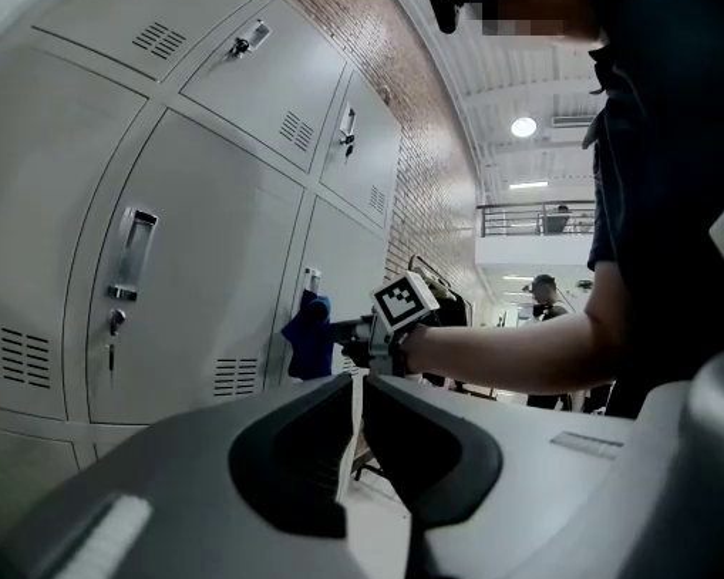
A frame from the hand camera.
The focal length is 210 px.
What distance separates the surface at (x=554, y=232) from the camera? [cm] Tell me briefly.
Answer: Approximately 349.8 cm.
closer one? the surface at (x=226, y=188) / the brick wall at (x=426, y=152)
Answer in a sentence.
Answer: I'd say the surface at (x=226, y=188).
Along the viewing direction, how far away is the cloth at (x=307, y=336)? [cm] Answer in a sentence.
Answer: It's roughly 33.9 cm from the lens.
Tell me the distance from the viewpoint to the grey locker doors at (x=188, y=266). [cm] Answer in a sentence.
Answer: The camera is 23.4 cm from the grey locker doors at (x=188, y=266).
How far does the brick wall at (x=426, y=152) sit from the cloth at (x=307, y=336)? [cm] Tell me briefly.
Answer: Roughly 240.3 cm.
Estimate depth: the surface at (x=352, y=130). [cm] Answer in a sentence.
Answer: I'd estimate 46.9 cm.
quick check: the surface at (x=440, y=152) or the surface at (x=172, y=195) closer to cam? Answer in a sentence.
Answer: That's the surface at (x=172, y=195).
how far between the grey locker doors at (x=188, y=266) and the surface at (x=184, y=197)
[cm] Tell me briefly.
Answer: 9.2 cm
